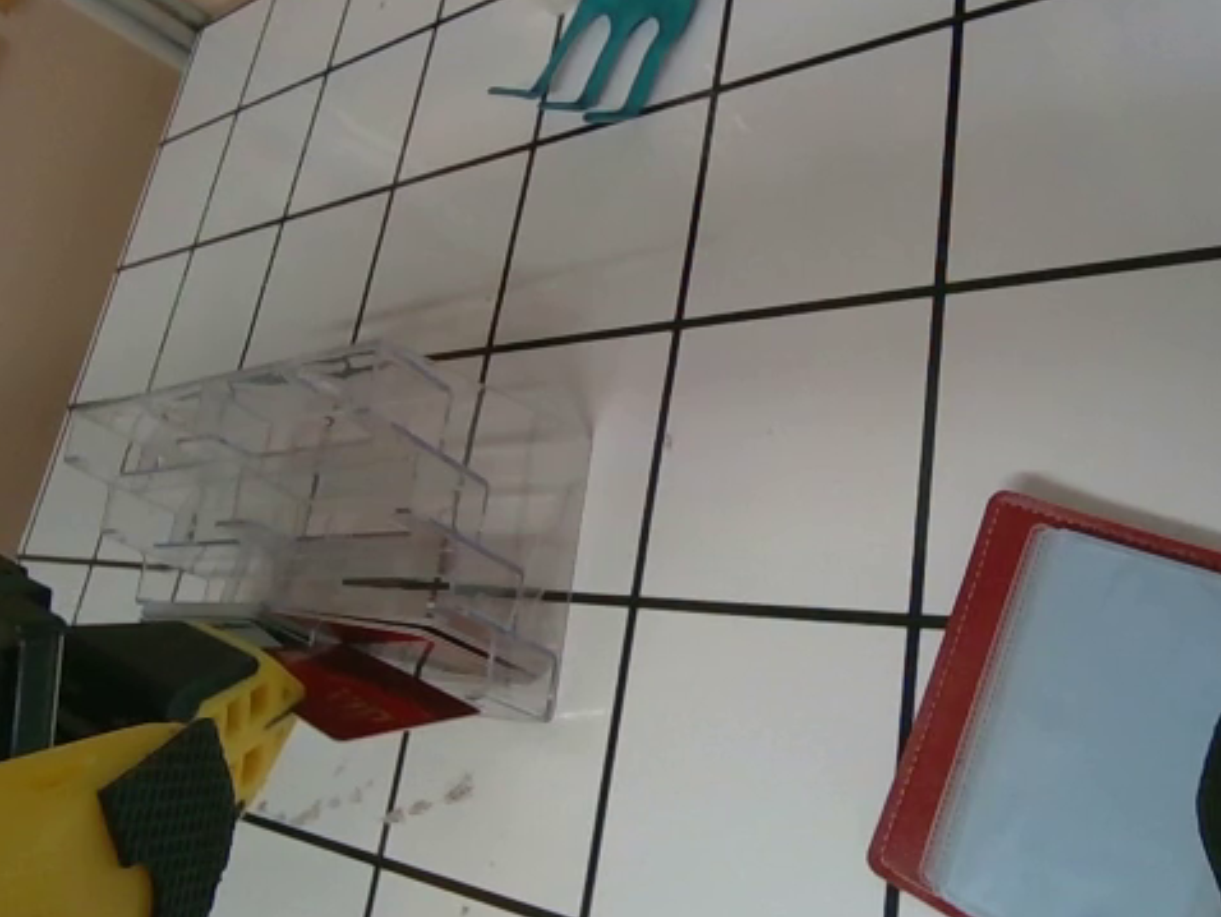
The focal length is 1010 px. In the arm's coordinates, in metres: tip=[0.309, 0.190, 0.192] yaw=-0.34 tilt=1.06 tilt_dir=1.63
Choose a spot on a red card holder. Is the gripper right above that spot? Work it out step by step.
Red card holder: pixel (936, 747)
Going straight down, the gripper lands at: (1160, 847)
Offset right in the image ≈ -0.049 m
Offset up in the image ≈ 0.026 m
Image right, in the arm's axes = (cos(yaw), sin(yaw)) = (cos(-0.34), sin(-0.34)) = (0.943, -0.333)
Image up, in the arm's axes = (-sin(yaw), cos(yaw)) = (0.333, 0.943)
Move = offset right × image right + offset up × image up = -0.049 × (0.943, -0.333) + 0.026 × (0.333, 0.943) = (-0.038, 0.041) m
Goal = tip + move = (0.309, 0.190) + (-0.038, 0.041) = (0.271, 0.231) m
Length of the move = √((-0.038)² + 0.041²) = 0.056 m
Lined up (within 0.02 m)? 0.056 ≥ 0.02, so no
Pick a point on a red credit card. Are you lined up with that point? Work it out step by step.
Red credit card: pixel (358, 696)
Going straight down, the gripper lands at: (1160, 847)
Offset right in the image ≈ -0.212 m
Offset up in the image ≈ 0.049 m
Image right, in the arm's axes = (cos(yaw), sin(yaw)) = (cos(-0.34), sin(-0.34)) = (0.943, -0.333)
Image up, in the arm's axes = (-sin(yaw), cos(yaw)) = (0.333, 0.943)
Move = offset right × image right + offset up × image up = -0.212 × (0.943, -0.333) + 0.049 × (0.333, 0.943) = (-0.184, 0.117) m
Goal = tip + move = (0.309, 0.190) + (-0.184, 0.117) = (0.125, 0.307) m
Length of the move = √((-0.184)² + 0.117²) = 0.218 m
Lined up (within 0.02 m)? 0.218 ≥ 0.02, so no
